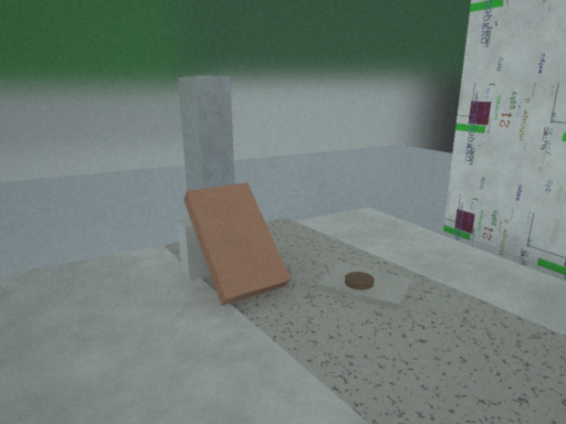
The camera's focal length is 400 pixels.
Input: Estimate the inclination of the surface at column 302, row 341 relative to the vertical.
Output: roughly 90°
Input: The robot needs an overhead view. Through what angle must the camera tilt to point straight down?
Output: roughly 73°
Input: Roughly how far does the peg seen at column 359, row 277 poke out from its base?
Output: roughly 0.8 cm
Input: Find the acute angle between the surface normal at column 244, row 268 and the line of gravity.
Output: roughly 43°
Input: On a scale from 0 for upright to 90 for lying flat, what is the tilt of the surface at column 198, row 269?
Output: roughly 0°
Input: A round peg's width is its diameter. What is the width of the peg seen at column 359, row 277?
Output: roughly 3.7 cm
